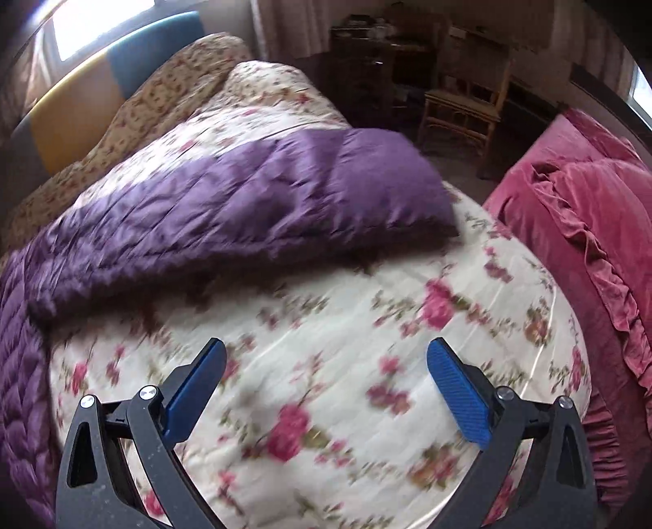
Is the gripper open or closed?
Open
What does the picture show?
A robot gripper reaches over a bed with floral bedding and a purple quilted cover, with a wooden chair in the background and pink bedding to the right.
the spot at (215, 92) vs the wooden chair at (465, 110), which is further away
wooden chair at (465, 110)
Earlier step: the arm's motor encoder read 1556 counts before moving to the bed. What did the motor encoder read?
1556 counts
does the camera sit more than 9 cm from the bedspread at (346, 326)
yes
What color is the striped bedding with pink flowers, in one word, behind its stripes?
White, and it's floral rather than striped
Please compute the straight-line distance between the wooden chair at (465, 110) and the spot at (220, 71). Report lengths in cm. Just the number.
100
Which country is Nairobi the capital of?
Kenya
